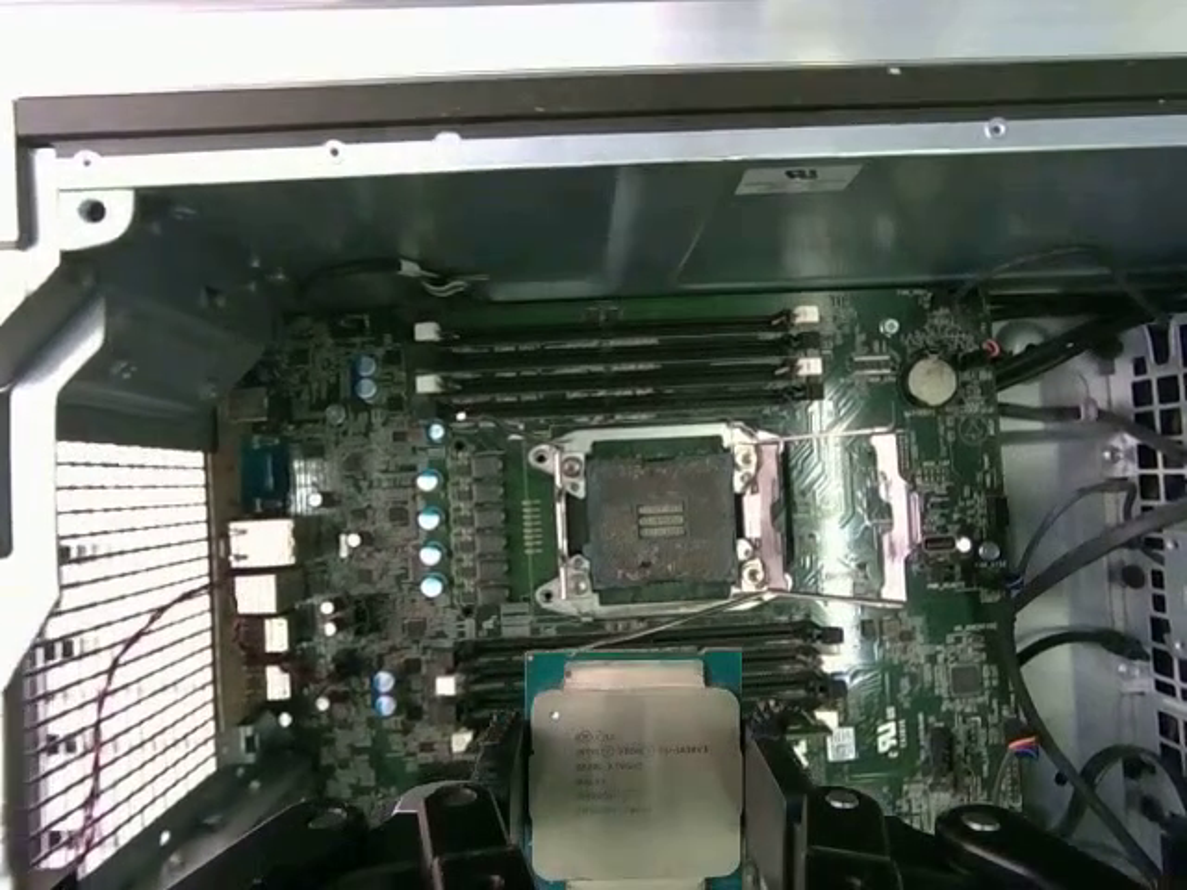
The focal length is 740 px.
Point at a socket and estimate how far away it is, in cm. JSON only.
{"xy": [651, 523], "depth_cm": 29.6}
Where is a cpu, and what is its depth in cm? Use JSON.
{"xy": [635, 781], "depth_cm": 14.9}
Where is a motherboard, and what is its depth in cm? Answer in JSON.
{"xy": [370, 427], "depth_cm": 29.7}
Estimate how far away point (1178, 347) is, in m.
0.288
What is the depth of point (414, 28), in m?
0.148
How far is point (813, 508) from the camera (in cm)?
30.1
